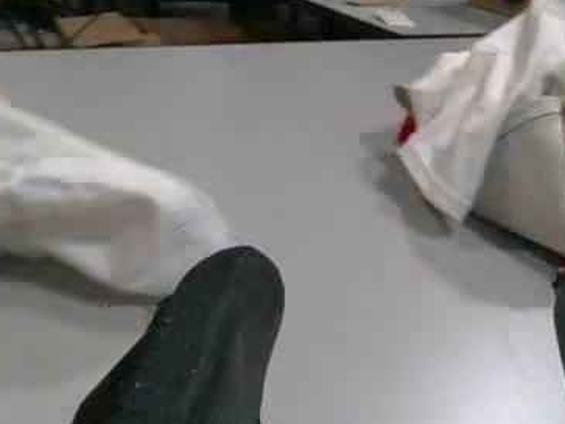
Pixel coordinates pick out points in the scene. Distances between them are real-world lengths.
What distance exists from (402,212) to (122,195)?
0.647 ft

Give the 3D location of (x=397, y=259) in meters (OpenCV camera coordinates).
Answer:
(0.067, 0.028, 0.365)

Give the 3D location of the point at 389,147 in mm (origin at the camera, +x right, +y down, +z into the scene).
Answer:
(89, -54, 521)

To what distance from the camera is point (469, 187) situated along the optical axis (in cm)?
38.0

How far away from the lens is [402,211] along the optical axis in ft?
1.376

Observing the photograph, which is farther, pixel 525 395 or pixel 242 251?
pixel 525 395

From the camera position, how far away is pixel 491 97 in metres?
0.391

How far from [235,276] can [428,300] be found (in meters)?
0.260

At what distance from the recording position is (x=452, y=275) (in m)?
0.353

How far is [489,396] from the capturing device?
0.876 feet

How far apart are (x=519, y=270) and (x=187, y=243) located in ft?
0.633

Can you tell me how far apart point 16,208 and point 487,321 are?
0.230 meters

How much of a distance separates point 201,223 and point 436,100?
0.741ft

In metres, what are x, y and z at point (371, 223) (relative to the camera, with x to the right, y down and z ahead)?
(0.057, 0.008, 0.403)

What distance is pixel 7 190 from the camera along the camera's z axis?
11.43 inches

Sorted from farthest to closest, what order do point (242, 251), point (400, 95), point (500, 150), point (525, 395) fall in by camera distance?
point (400, 95)
point (500, 150)
point (525, 395)
point (242, 251)

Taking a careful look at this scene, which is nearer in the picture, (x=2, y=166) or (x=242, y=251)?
(x=242, y=251)

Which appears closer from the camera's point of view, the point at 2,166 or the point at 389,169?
the point at 2,166

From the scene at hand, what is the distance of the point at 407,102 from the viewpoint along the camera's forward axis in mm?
487

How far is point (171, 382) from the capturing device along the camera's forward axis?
0.215 ft

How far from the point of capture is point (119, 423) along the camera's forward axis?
0.204 feet

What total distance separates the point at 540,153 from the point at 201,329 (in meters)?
0.328

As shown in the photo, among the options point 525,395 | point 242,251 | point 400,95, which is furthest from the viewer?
point 400,95
